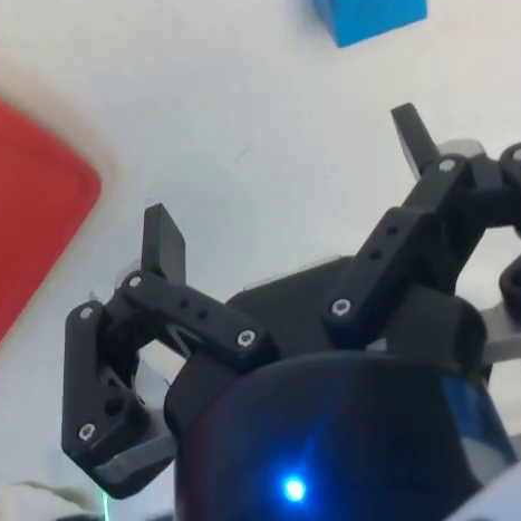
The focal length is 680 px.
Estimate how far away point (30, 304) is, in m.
0.546
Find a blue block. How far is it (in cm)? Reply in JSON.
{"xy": [357, 12], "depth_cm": 35.0}
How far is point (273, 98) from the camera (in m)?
0.435
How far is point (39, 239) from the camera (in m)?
0.496
